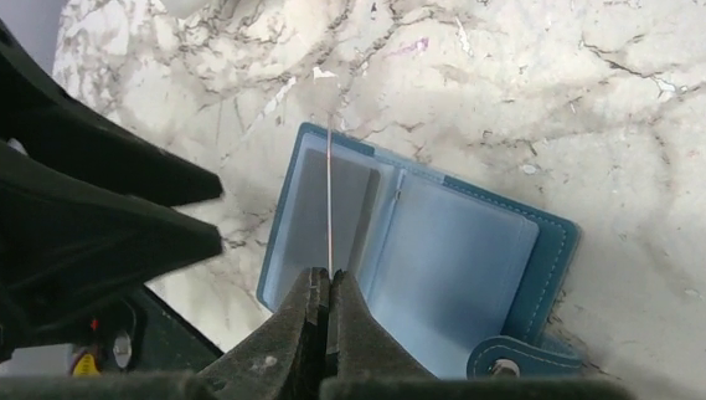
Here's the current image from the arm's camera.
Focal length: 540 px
Question: Could you estimate how far the spot at pixel (521, 290) is from the camera?
1: 113 mm
2: 314 mm
3: 189 mm
4: 68 mm
Answer: 3

Question: the spot at pixel (276, 114) or the spot at pixel (143, 338) nearer to camera
1: the spot at pixel (276, 114)
2: the spot at pixel (143, 338)
Answer: 1

Question: Roughly how far is the spot at pixel (1, 122) from the spot at pixel (442, 321) in the actual scene?
1: 553 mm
2: 196 mm
3: 329 mm
Answer: 2

Question: Relative to the spot at pixel (222, 332), how far back does the spot at pixel (91, 60) sit?
1: 434 mm
2: 296 mm
3: 202 mm
Answer: 3

Question: What distance is the spot at pixel (442, 321) from the camera at?
1: 209 mm
2: 119 mm
Answer: 1

Question: What depth does the camera see the spot at pixel (1, 122) at?
1: 219 mm
2: 344 mm
Answer: 1

